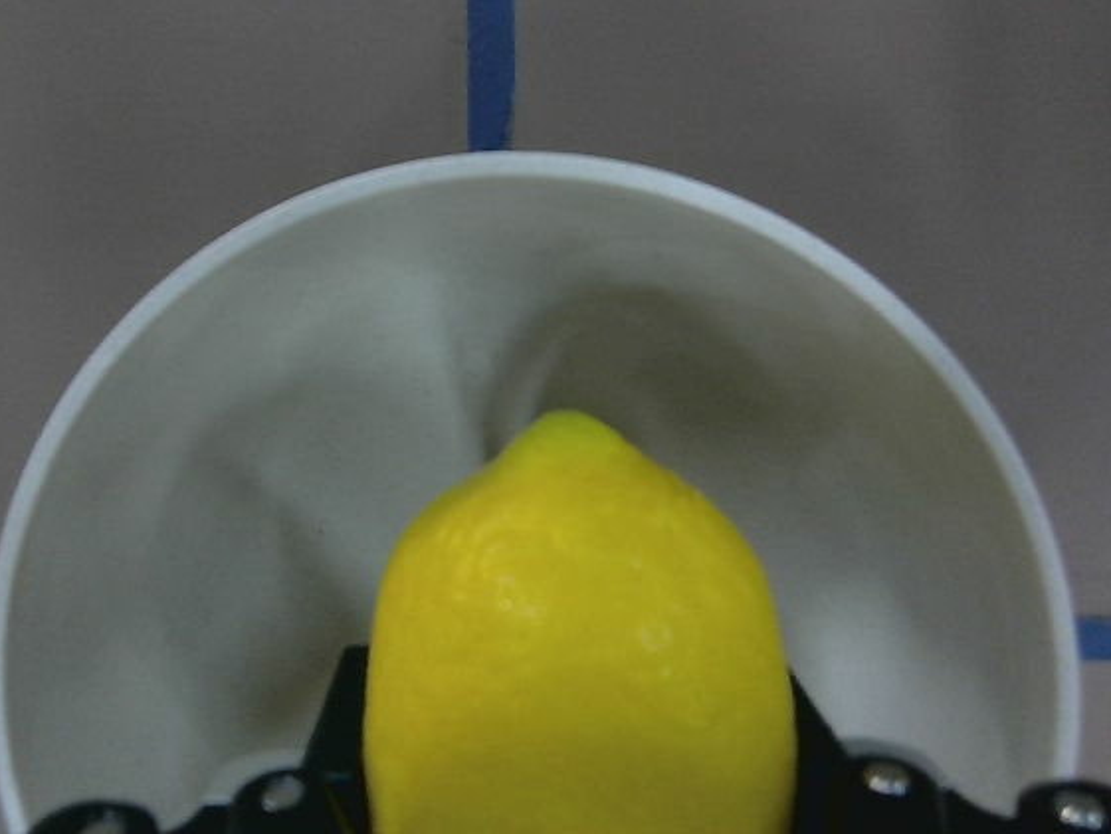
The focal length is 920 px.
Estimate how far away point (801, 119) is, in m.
0.188
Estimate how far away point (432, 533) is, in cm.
13.5
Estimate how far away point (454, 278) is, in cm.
16.1
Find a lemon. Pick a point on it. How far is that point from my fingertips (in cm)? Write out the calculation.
Where the fingertips would meet: at (555, 690), depth ≈ 16.0 cm
Lemon: at (577, 664), depth ≈ 11.3 cm
Ahead = object depth − fingertip depth = 11.3 − 16.0 = -4.7 cm
Right of the fingertips ≈ -0.1 cm
Down from the fingertips ≈ -2.0 cm
Straight-line distance = √(ahead² + right² + down²) = √((-4.7)² + (-0.1)² + (-2.0)²) = 5.1 cm
